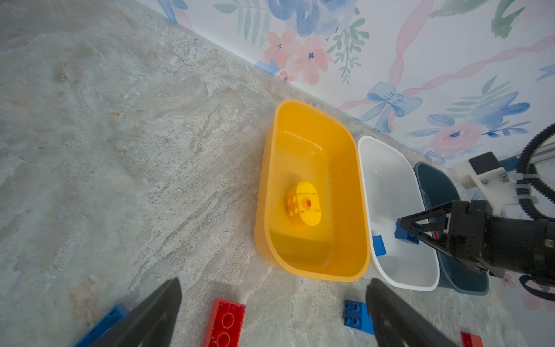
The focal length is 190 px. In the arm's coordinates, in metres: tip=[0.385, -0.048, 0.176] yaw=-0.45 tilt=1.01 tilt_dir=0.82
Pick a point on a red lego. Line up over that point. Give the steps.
Red lego: pixel (225, 322)
Where the gripper would land: (210, 287)
Offset right in the image ≈ 0.017 m
Offset up in the image ≈ -0.031 m
Image right, in the arm's axes = (cos(yaw), sin(yaw)) = (cos(-0.45), sin(-0.45)) = (0.900, -0.435)
Image up, in the arm's axes = (-sin(yaw), cos(yaw)) = (0.435, 0.900)
Move = offset right × image right + offset up × image up = 0.017 × (0.900, -0.435) + (-0.031) × (0.435, 0.900) = (0.002, -0.035) m
New position = tip + move = (0.385, -0.048) + (0.002, -0.035) = (0.387, -0.083) m
Length of the move = √(0.002² + (-0.035)²) = 0.035 m
Already lined up (within 0.02 m)? 0.035 ≥ 0.02, so no
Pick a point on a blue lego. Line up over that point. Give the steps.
Blue lego: pixel (354, 315)
Where the gripper would land: (210, 287)
Offset right in the image ≈ 0.203 m
Offset up in the image ≈ -0.035 m
Image right, in the arm's axes = (cos(yaw), sin(yaw)) = (cos(-0.45), sin(-0.45)) = (0.900, -0.435)
Image up, in the arm's axes = (-sin(yaw), cos(yaw)) = (0.435, 0.900)
Move = offset right × image right + offset up × image up = 0.203 × (0.900, -0.435) + (-0.035) × (0.435, 0.900) = (0.167, -0.120) m
New position = tip + move = (0.385, -0.048) + (0.167, -0.120) = (0.552, -0.168) m
Length of the move = √(0.167² + (-0.120)²) = 0.206 m
Already lined up (within 0.02 m)? 0.206 ≥ 0.02, so no
